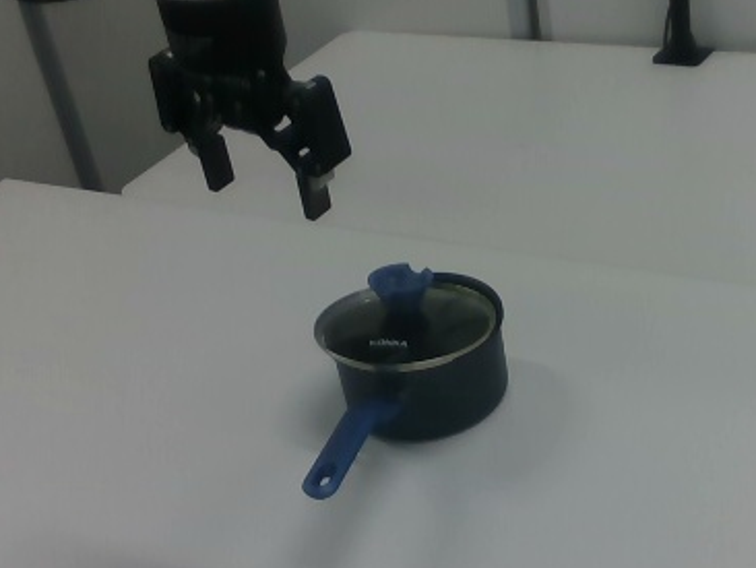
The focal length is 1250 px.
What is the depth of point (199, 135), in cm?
87.8
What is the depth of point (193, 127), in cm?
87.6
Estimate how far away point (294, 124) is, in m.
0.849
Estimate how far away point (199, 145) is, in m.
0.888
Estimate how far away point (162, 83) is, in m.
0.866
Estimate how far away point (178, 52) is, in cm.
79.9
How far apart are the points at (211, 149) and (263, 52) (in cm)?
12.1
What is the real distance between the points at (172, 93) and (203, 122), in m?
0.035
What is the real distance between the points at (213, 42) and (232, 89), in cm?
5.3
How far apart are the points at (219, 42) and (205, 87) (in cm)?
6.8
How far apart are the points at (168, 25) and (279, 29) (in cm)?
7.0
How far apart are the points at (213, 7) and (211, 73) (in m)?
0.042
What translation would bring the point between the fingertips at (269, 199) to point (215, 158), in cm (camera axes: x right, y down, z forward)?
-4.0, -3.0, 0.5
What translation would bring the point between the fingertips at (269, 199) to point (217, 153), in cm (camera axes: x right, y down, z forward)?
-3.8, -3.3, 0.6
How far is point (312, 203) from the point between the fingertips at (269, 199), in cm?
5.1
